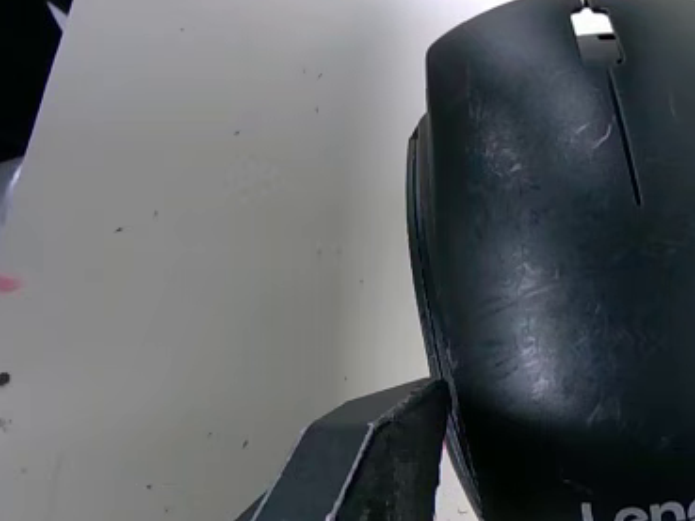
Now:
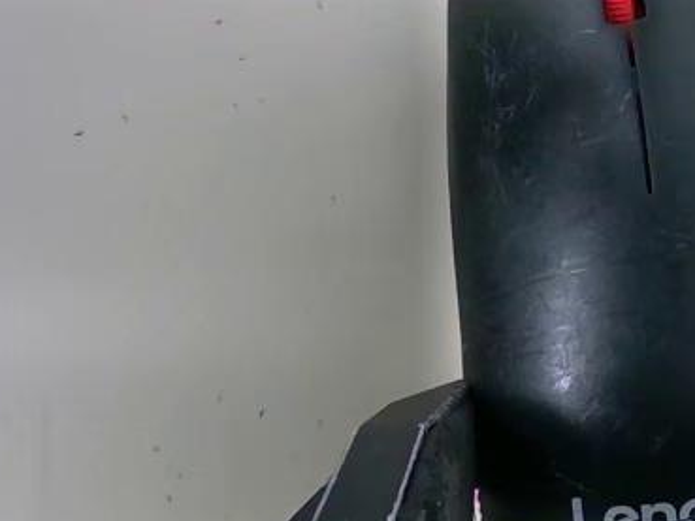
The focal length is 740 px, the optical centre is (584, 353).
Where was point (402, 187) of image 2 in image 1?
[378, 232]
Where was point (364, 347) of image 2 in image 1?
[340, 371]
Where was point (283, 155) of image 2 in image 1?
[280, 219]
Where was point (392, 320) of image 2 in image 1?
[366, 345]
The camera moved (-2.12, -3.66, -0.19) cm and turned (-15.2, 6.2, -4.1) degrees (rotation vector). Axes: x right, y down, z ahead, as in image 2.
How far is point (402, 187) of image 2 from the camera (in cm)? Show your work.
Same point in image 1: (378, 232)
Lens distortion: small
Corrected for the turn = (378, 232) rotated by (15.2, -6.2, 4.1) degrees = (283, -14)
Disparity in y = -14 - 187 = -201 px
Pixels from centre = -14 - 353 = -367 px
Depth = (focal length * move down - pixels from centre * move ahead) / disparity = (740 * (-3.66) - (-367) * (-0.19)) / (-201) = (-2708.4 - 69.73) / (-201) = -2778.13 / (-201) = 13.8 cm
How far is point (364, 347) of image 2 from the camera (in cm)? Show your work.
Same point in image 1: (340, 371)
Lens distortion: small
Corrected for the turn = (340, 371) rotated by (15.2, -6.2, 4.1) degrees = (244, 145)
Disparity in y = 145 - 347 = -202 px
Pixels from centre = 145 - 353 = -208 px
Depth = (focal length * move down - pixels from centre * move ahead) / disparity = (740 * (-3.66) - (-208) * (-0.19)) / (-202) = (-2708.4 - 39.52) / (-202) = -2747.92 / (-202) = 13.6 cm
